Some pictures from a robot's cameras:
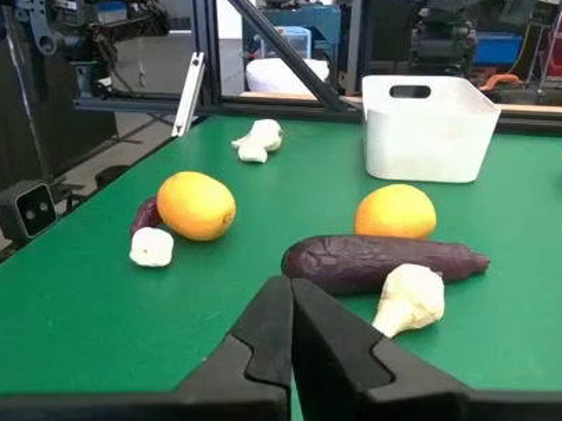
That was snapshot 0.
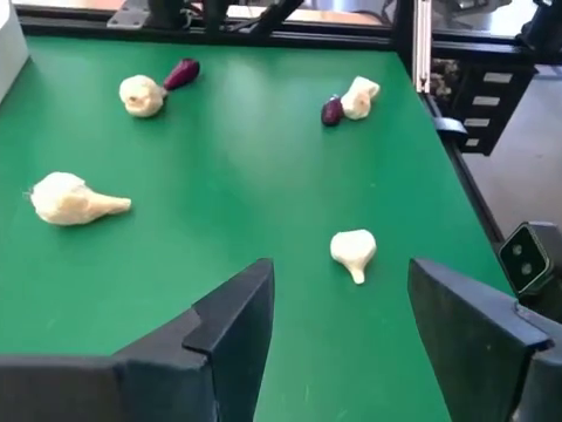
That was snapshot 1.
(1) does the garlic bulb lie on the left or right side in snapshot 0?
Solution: Right
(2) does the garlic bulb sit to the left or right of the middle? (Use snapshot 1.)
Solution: Left
